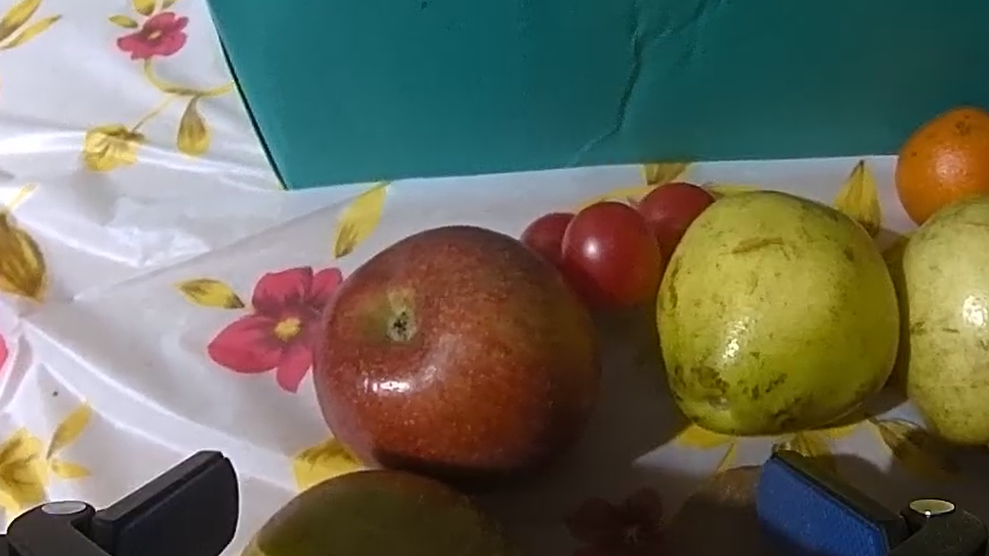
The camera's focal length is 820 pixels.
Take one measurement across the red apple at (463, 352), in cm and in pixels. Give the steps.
True span ≈ 6.4 cm
Opposite edges: (319, 327), (598, 376)
Apparent span = √((598 − 319)² + (376 − 327)²) = 283 px
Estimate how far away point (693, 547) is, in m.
0.19
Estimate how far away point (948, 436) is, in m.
0.18
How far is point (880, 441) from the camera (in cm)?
20.1
